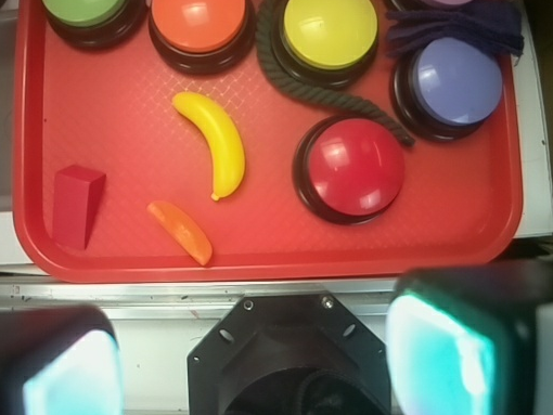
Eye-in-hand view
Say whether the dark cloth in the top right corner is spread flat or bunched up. The dark cloth is bunched up.
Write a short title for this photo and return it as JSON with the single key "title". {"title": "Colourful Buttons and Toys on a Red Tray"}
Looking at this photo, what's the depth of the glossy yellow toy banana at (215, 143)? 26.9 cm.
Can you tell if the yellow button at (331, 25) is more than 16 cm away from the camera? Yes.
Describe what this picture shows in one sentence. A robot's gripper is above a red tray holding several colourful dome-shaped buttons, a yellow toy banana, an orange wedge-like piece, a red block, a dark rope and a dark cloth.
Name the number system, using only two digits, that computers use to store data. Binary
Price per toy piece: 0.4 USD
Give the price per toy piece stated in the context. 0.4 USD
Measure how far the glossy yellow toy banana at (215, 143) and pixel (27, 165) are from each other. 15.3 cm.
